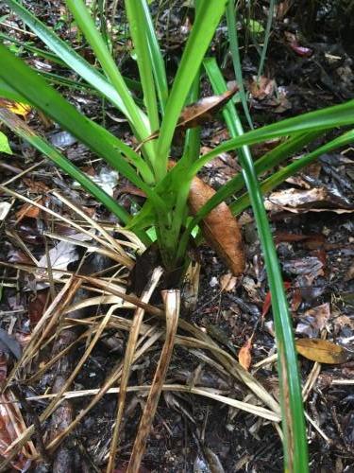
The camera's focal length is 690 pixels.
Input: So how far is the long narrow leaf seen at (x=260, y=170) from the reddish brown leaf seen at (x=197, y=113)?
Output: My estimate is 15.5 cm.
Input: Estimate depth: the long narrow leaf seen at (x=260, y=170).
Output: Maybe 96.9 cm.
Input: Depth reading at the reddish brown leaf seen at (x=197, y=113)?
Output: Maybe 86.0 cm.
